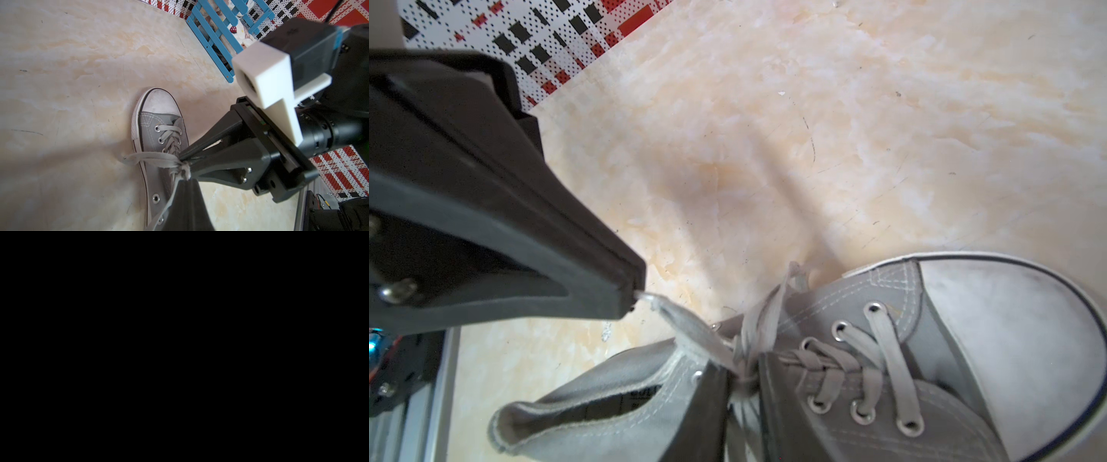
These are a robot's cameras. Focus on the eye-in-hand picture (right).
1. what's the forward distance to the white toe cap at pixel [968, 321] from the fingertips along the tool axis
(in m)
Roughly 0.013 metres ahead of the tips.
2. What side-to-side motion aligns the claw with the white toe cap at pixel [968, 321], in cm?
Probably 8.9 centimetres to the right.
